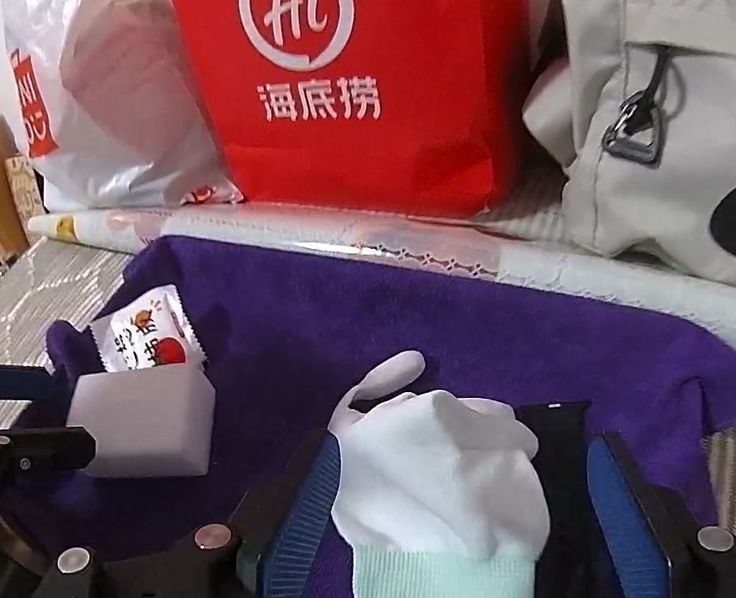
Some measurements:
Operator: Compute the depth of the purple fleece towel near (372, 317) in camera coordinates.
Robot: Around 0.264 metres
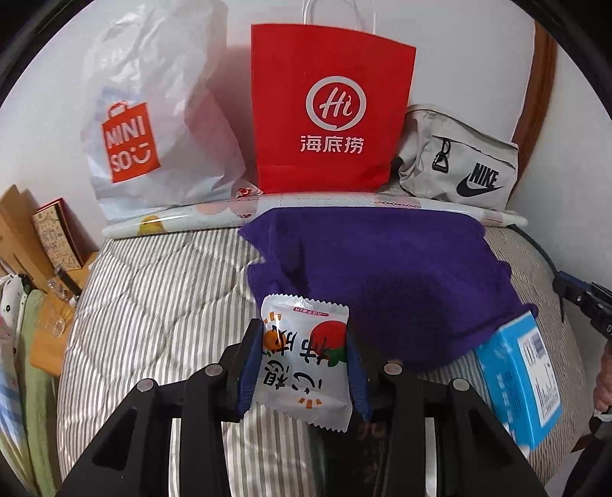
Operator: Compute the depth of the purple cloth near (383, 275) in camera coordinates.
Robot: Around 0.281 metres
